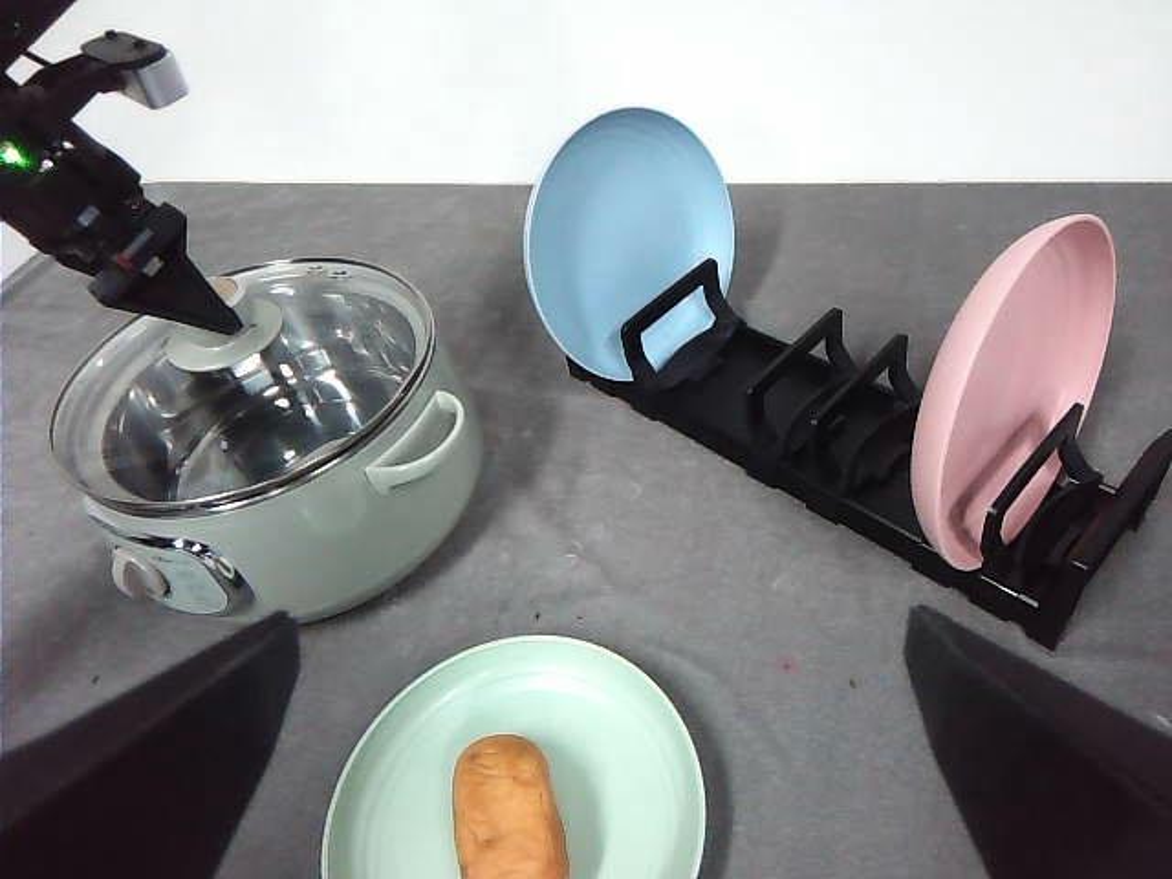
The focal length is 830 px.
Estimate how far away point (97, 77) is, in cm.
41.6
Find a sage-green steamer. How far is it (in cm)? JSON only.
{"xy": [348, 531], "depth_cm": 49.6}
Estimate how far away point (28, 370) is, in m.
0.828
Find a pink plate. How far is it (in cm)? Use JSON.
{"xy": [1008, 394], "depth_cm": 50.9}
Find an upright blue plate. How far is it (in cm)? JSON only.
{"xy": [629, 220], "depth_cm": 64.8}
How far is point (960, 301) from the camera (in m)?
0.688
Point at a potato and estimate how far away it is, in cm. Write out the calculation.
Position in the image: (510, 806)
Edges: (453, 806), (555, 806)
Size in the image = 555 − 453 = 102 px
Actual size ≈ 5.1 cm
Depth = focal length × actual size / size in the image = 830 × 5.1 / 102 = 41.5 cm
